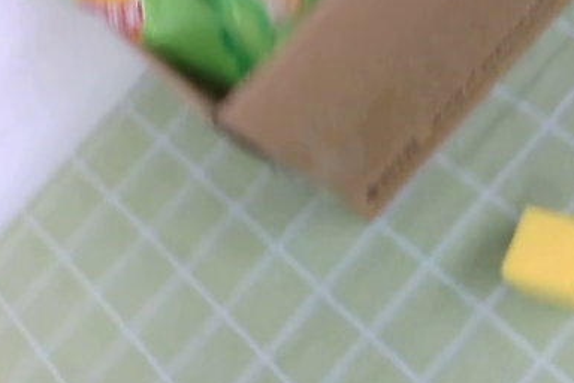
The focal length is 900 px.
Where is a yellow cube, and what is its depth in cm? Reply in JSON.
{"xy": [558, 256], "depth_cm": 41.5}
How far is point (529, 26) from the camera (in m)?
0.476
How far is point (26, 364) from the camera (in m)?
0.562
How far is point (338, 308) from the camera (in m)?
0.491
